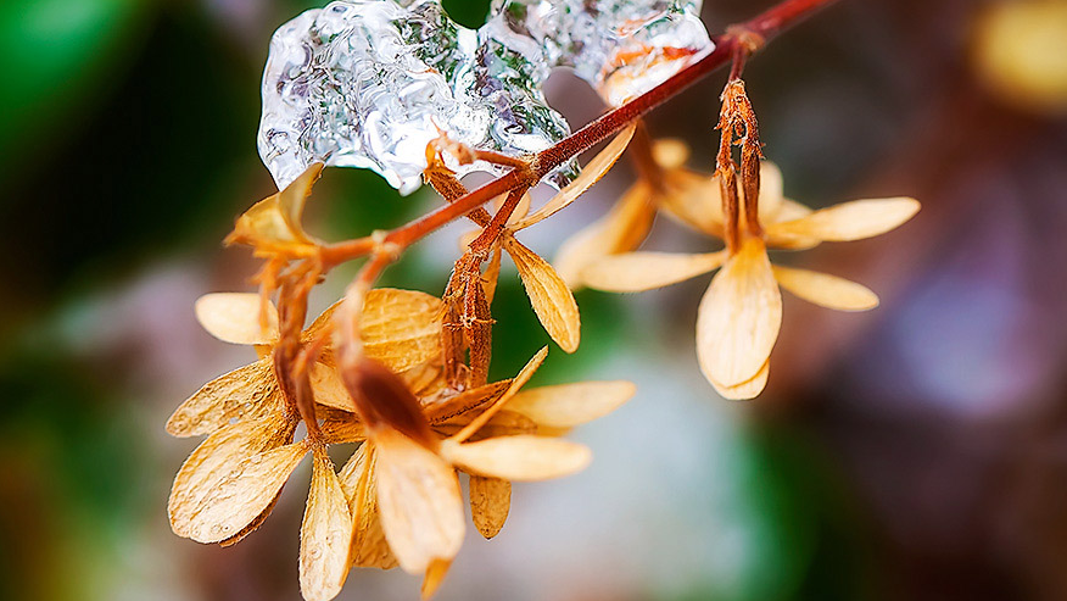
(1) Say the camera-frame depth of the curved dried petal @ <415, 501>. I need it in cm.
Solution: About 7.7 centimetres from the camera.
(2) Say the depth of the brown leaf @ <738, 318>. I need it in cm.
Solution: The camera is 8.8 centimetres from the brown leaf @ <738, 318>.
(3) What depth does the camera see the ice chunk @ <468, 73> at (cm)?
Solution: It's roughly 8.9 centimetres from the lens.
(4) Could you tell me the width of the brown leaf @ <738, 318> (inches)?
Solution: 0.2 inches or so.
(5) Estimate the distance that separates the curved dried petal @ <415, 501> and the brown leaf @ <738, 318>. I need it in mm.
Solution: Roughly 26 millimetres.
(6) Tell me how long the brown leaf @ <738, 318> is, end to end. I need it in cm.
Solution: It comes to about 1.1 centimetres.
